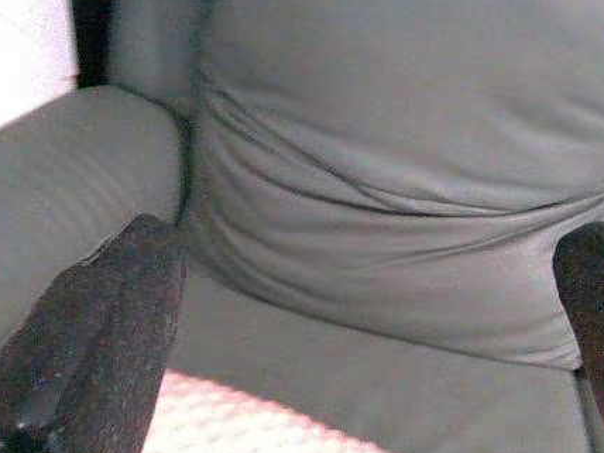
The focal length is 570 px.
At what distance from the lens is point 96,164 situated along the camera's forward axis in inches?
25.43

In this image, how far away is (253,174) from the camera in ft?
2.122

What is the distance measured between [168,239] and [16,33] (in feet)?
2.139

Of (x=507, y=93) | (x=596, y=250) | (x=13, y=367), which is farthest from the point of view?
(x=507, y=93)

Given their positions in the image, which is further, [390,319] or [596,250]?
[390,319]

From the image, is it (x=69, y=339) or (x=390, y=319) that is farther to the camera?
(x=390, y=319)

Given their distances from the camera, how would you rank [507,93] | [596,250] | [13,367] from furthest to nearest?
[507,93], [596,250], [13,367]

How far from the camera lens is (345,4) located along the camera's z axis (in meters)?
0.553

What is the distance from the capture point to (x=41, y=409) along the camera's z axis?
5.8 cm

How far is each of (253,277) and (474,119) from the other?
0.980ft

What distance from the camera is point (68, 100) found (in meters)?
0.720

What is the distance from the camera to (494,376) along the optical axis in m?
0.602

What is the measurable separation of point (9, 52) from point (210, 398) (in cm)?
45.3

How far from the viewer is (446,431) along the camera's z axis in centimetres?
53.4

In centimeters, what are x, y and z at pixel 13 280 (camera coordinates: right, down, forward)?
(-26.2, 4.9, 53.1)

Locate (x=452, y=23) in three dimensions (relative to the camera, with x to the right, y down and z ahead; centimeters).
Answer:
(14.4, -19.4, 53.3)

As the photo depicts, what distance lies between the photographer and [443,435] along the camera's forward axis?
1.741ft

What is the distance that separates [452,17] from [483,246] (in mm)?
239

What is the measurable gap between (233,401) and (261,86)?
1.122 feet

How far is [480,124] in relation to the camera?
1.871 feet

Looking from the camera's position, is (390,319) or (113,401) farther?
(390,319)

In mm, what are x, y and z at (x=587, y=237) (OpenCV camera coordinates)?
(47, 2, 92)

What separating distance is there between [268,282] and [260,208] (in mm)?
86
